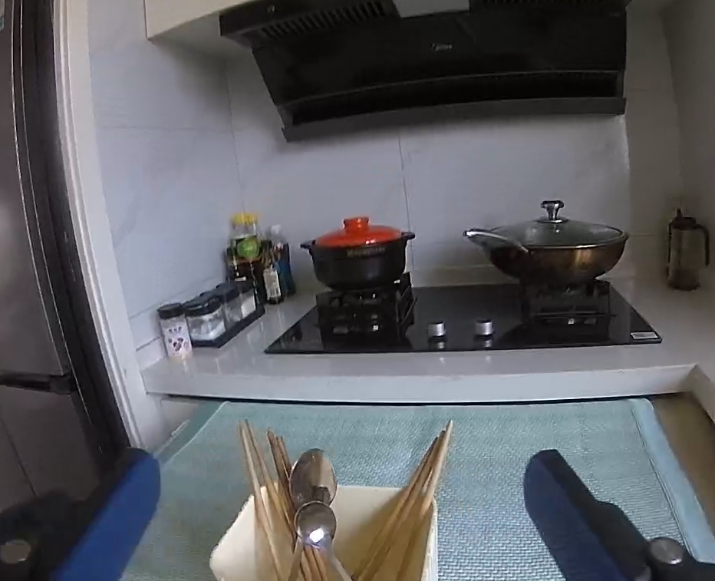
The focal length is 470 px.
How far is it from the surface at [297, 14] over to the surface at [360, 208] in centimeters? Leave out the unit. 57.1
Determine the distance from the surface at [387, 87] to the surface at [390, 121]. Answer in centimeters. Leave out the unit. 9.2
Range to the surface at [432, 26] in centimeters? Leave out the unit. 92.5
